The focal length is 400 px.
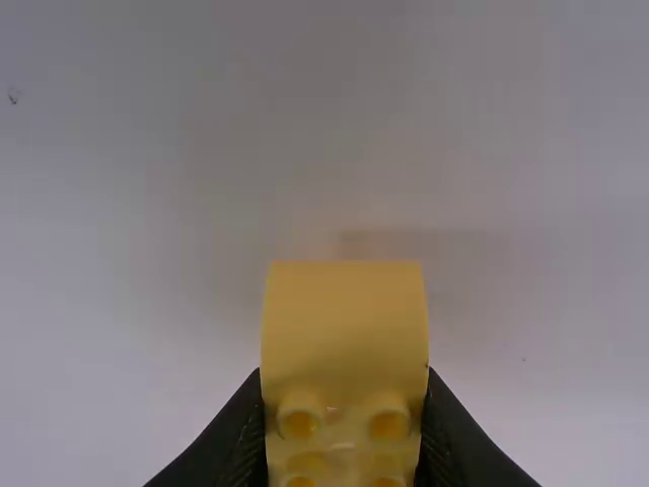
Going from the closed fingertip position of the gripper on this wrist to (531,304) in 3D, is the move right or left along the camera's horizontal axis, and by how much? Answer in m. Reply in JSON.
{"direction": "right", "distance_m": 0.057}

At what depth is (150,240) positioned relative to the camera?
0.099m

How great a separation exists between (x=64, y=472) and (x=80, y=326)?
0.252 feet

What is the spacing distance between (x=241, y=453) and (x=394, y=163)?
0.217 ft

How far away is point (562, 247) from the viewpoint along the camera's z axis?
4.09 inches

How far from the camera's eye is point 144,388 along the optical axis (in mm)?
126

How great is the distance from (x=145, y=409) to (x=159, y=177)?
0.277 feet

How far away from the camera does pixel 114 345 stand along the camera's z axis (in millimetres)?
116

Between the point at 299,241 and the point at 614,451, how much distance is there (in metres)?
0.151

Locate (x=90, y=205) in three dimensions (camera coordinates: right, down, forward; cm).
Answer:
(-5.8, -1.0, 9.4)

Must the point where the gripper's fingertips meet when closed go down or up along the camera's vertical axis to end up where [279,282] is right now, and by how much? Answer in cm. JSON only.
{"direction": "up", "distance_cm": 2.7}

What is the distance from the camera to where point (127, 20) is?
2.95 inches

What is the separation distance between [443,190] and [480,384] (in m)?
0.072

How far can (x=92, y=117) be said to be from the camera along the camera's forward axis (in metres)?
0.084

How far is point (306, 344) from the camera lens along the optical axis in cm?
7.4

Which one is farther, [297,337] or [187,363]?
[187,363]

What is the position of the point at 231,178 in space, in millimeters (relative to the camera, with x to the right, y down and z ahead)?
(-23, -16, 92)

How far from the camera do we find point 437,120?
0.086 m

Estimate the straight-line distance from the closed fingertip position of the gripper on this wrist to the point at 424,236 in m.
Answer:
0.044

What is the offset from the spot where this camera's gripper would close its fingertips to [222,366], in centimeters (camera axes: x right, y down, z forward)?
(-3.5, 0.2, 2.7)

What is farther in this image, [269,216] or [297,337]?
[269,216]

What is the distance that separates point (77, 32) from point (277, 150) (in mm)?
44

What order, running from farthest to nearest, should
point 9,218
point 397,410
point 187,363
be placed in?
1. point 187,363
2. point 9,218
3. point 397,410

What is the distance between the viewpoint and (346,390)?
0.074m

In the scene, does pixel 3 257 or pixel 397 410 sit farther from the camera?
pixel 3 257

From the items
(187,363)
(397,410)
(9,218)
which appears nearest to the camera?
(397,410)

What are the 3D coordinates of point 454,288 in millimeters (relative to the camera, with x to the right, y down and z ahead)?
(34, 11, 110)
